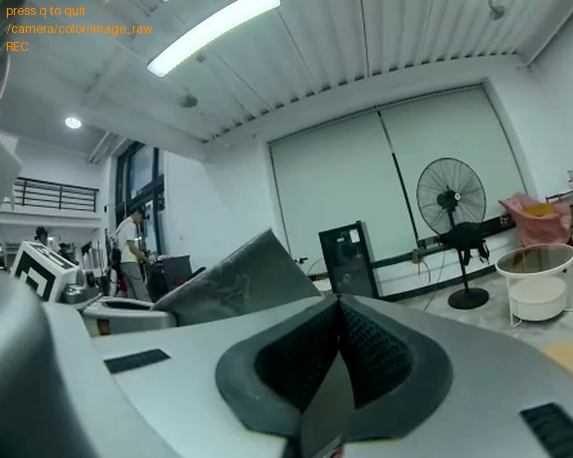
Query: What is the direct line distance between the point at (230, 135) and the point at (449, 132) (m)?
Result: approximately 3.3 m
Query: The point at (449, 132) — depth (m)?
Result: approximately 1.8 m
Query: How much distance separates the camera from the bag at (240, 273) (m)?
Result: approximately 0.2 m
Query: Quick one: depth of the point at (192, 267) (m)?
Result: approximately 3.5 m
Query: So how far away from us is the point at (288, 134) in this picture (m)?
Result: approximately 2.8 m
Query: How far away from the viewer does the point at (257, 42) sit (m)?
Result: approximately 1.4 m
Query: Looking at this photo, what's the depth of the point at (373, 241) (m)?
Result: approximately 2.4 m
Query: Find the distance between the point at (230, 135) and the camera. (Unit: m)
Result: approximately 3.0 m
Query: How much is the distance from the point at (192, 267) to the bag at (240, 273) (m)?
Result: approximately 3.8 m
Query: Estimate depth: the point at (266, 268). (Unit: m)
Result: approximately 0.2 m
